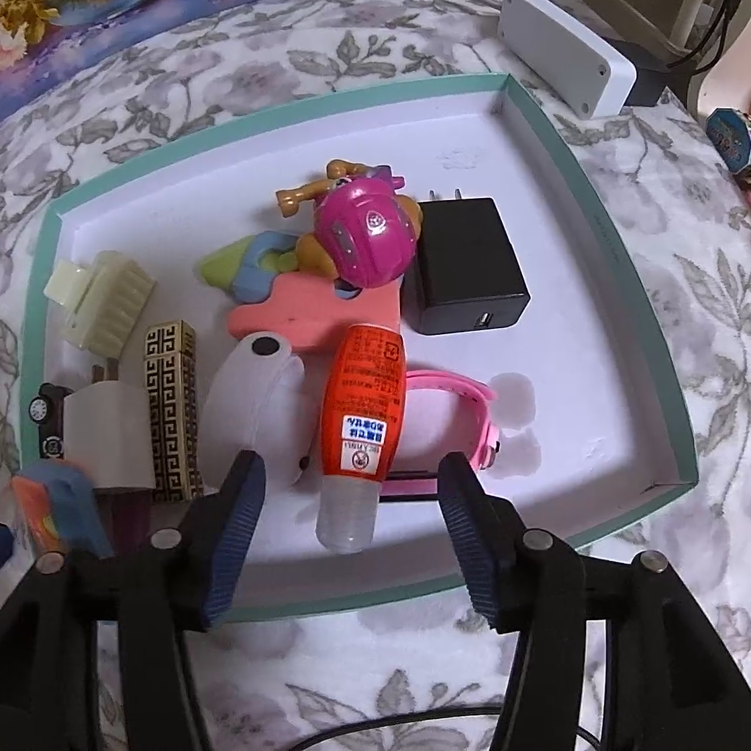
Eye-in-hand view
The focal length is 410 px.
Which one's nearer, the pink toy at (304, 310) or the orange bottle?

the orange bottle

To pick up the orange bottle, how wide is it across?

roughly 2.5 cm

How long is the orange bottle in reality?

roughly 7.6 cm

